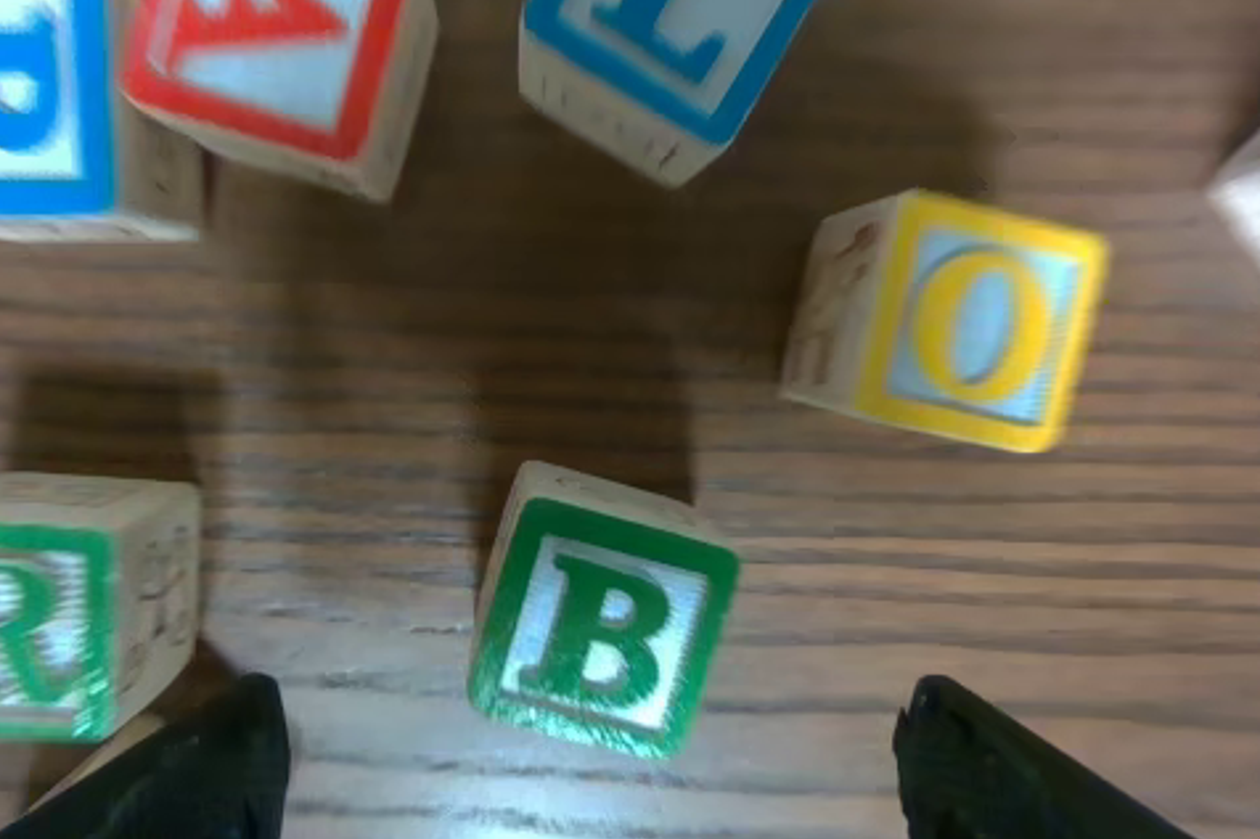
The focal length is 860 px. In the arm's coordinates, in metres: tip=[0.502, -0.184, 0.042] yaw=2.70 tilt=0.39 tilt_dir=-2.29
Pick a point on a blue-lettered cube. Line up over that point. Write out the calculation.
Blue-lettered cube: pixel (1, 146)
Going straight down, the gripper lands at: (563, 671)
Offset right in the image ≈ -0.067 m
Offset up in the image ≈ 0.065 m
Image right, in the arm's axes = (cos(yaw), sin(yaw)) = (cos(2.70), sin(2.70)) = (-0.904, 0.427)
Image up, in the arm's axes = (-sin(yaw), cos(yaw)) = (-0.427, -0.904)
Move = offset right * image right + offset up * image up = -0.067 * (-0.904, 0.427) + 0.065 * (-0.427, -0.904) = (0.033, -0.087) m
Goal = tip + move = (0.502, -0.184) + (0.033, -0.087) = (0.535, -0.271) m
Distance to move = sqrt(0.033^2 + (-0.087)^2) = 0.093 m
Lined up to begin with (within 0.02 m)? 0.093 >= 0.02, so no
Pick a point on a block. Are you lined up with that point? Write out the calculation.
Block: pixel (612, 570)
Going straight down, the gripper lands at: (563, 671)
Offset right in the image ≈ 0.006 m
Offset up in the image ≈ 0.014 m
Image right, in the arm's axes = (cos(yaw), sin(yaw)) = (cos(2.70), sin(2.70)) = (-0.904, 0.427)
Image up, in the arm's axes = (-sin(yaw), cos(yaw)) = (-0.427, -0.904)
Move = offset right * image right + offset up * image up = 0.006 * (-0.904, 0.427) + 0.014 * (-0.427, -0.904) = (-0.011, -0.010) m
Goal = tip + move = (0.502, -0.184) + (-0.011, -0.010) = (0.491, -0.194) m
Distance to move = sqrt((-0.011)^2 + (-0.010)^2) = 0.015 m
Lined up (within 0.02 m)? 0.015 < 0.02, so yes
